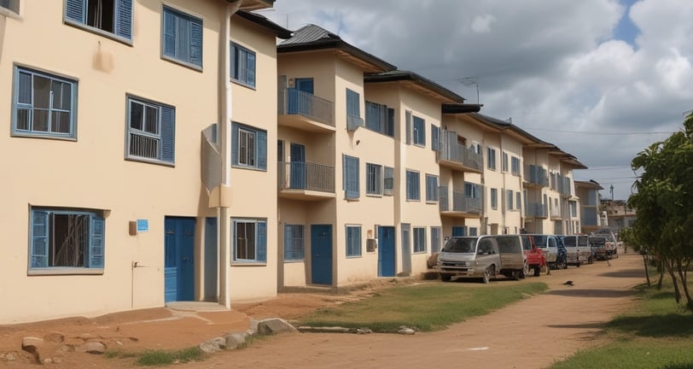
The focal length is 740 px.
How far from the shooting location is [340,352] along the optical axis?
544 inches

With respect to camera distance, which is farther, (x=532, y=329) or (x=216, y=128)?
(x=216, y=128)

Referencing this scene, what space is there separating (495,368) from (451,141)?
29993 mm

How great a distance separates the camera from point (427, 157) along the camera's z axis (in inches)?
1505

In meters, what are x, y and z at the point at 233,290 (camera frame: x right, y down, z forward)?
(-3.26, 3.07, 21.41)

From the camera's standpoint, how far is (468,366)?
12047mm

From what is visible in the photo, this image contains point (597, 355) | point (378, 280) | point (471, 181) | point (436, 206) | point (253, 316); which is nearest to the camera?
point (597, 355)

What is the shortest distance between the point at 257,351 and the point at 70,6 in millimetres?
8357

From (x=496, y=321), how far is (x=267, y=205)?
27.1 ft

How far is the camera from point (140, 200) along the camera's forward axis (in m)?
17.7

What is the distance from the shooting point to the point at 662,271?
24922 millimetres

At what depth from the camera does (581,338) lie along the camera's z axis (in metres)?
15.3

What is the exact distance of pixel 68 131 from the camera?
15750 mm

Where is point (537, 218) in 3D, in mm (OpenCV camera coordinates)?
(16176, 2859, 62875)

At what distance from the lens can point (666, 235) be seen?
1575 cm

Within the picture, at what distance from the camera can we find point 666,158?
15883 millimetres

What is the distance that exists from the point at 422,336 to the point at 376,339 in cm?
131

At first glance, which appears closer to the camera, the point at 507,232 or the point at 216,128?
the point at 216,128

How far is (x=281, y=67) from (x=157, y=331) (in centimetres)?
1657

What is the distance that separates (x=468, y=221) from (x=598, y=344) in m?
32.1

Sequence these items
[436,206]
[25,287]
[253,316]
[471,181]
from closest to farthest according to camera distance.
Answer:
1. [25,287]
2. [253,316]
3. [436,206]
4. [471,181]

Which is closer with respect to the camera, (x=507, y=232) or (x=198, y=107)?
(x=198, y=107)

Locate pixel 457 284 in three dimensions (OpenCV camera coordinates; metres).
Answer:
(4.73, 4.25, 31.72)
